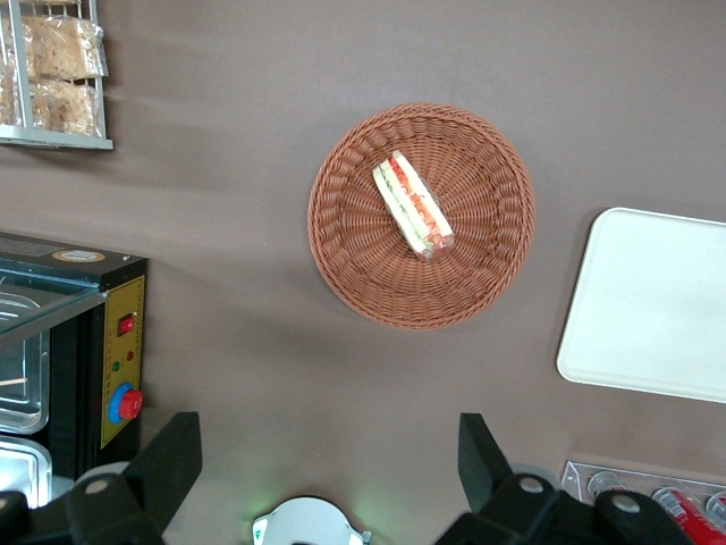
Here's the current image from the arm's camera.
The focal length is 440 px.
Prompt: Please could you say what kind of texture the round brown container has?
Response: A woven, wicker-like texture

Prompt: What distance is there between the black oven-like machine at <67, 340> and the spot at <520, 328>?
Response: 61.5 cm

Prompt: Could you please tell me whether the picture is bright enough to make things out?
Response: Yes, the lighting is bright enough to see things clearly.

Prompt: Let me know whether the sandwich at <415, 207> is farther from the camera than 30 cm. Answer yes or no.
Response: yes

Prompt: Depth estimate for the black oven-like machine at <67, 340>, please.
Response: 54.4 cm

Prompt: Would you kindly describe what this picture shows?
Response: A sandwich sits in a round wicker basket on a grey-brown surface, with a pale tray, a black oven-like machine, a rack of packaged food and some cans around it, and dark gripper parts along the bottom edge.

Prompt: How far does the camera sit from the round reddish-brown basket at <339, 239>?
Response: 61.8 cm

